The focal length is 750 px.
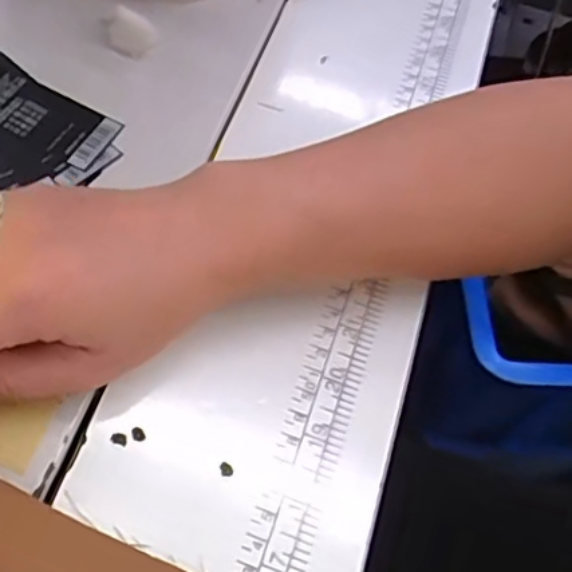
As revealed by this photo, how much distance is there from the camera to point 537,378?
2.022 feet

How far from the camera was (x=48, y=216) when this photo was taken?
0.263 metres

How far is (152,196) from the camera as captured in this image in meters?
0.283

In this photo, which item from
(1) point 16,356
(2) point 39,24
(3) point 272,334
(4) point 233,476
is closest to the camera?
(1) point 16,356

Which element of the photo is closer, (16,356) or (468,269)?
(16,356)

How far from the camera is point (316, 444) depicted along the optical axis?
0.292 meters

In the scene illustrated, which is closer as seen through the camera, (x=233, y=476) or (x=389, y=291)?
(x=233, y=476)

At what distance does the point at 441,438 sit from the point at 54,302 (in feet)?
1.939

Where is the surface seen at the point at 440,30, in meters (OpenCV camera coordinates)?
(0.082, -0.139, 0.417)

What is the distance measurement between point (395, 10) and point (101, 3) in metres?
0.164

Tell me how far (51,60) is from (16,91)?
0.086 feet

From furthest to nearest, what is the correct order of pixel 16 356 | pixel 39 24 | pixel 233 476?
pixel 39 24
pixel 233 476
pixel 16 356

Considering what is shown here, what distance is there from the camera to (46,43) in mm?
360

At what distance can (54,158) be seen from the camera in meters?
0.331

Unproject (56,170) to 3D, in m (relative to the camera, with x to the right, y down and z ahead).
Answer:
(-0.104, -0.052, 0.328)

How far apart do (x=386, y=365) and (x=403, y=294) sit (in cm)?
3.2

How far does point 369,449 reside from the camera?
0.295m

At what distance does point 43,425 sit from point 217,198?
0.352 feet

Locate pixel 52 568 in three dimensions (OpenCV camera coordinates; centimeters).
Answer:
(-7.9, 9.5, 24.8)

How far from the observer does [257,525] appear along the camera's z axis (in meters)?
0.272

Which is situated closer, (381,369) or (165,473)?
(165,473)

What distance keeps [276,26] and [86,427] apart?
247mm

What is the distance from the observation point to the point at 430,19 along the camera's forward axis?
420mm
